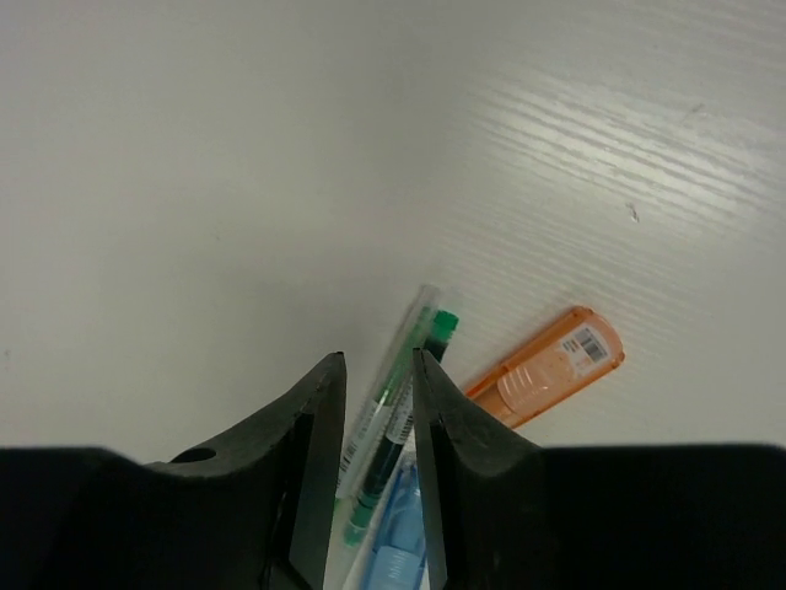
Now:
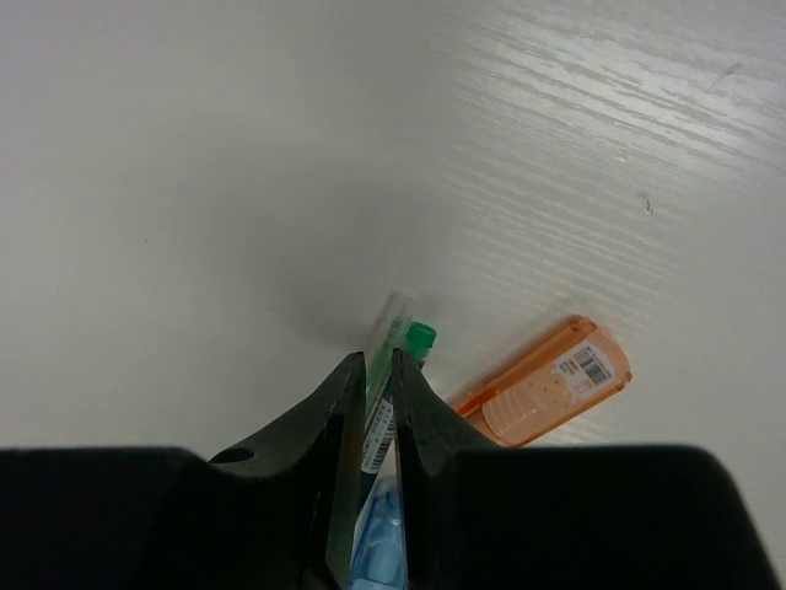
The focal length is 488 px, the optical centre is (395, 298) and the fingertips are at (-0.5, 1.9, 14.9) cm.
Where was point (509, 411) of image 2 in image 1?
[521, 385]
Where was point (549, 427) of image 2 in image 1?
[555, 400]
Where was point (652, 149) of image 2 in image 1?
[636, 169]
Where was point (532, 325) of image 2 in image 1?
[540, 314]
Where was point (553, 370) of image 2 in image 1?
[557, 348]
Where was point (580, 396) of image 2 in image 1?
[581, 372]
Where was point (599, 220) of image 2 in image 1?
[594, 227]
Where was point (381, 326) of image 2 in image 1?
[412, 312]
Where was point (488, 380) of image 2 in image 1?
[502, 360]
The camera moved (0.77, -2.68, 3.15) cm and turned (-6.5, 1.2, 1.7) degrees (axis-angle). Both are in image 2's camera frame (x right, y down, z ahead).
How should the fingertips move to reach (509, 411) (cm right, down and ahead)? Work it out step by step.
Match in image 1: (521, 385)
Lens distortion: small
Without the rotation = (521, 385) rotated by (6.5, -1.2, -1.7) degrees = (510, 325)
Parallax in y = 325 - 411 = -86 px
Pixels from centre = 325 - 298 = 27 px
Depth = (focal length · move down - pixels from centre · move ahead) / parallax = (488 · (-2.68) - 27 · 3.15) / (-86) = (-1307.84 - 85.05) / (-86) = -1392.89 / (-86) = 16.2 cm
Right of the camera = (x - centre x) · depth / focal length = (509 - 395) · 16.2 / 488 = 3.8 cm
Down from the camera = (y - centre y) · depth / focal length = (411 - 298) · 16.2 / 488 = 3.8 cm
Offset = (right, down, depth) - fingertips = (3.8, 3.8, 16.2) - (-0.5, 1.9, 14.9) = (4.3, 1.9, 1.3) cm
Would the fingertips close on that exact spot? no
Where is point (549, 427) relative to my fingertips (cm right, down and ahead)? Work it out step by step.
Match in image 1: (555, 400)
Lens distortion: small
Without the rotation = (555, 400) rotated by (6.5, -1.2, -1.7) degrees = (543, 338)
Parallax in y = 338 - 427 = -89 px
Pixels from centre = 338 - 298 = 40 px
Depth = (focal length · move down - pixels from centre · move ahead) / parallax = (488 · (-2.68) - 40 · 3.15) / (-89) = (-1307.84 - 126) / (-89) = -1433.84 / (-89) = 16.1 cm
Right of the camera = (x - centre x) · depth / focal length = (549 - 395) · 16.1 / 488 = 5.1 cm
Down from the camera = (y - centre y) · depth / focal length = (427 - 298) · 16.1 / 488 = 4.3 cm
Offset = (right, down, depth) - fingertips = (5.1, 4.3, 16.1) - (-0.5, 1.9, 14.9) = (5.6, 2.4, 1.2) cm
Would the fingertips close on that exact spot? no
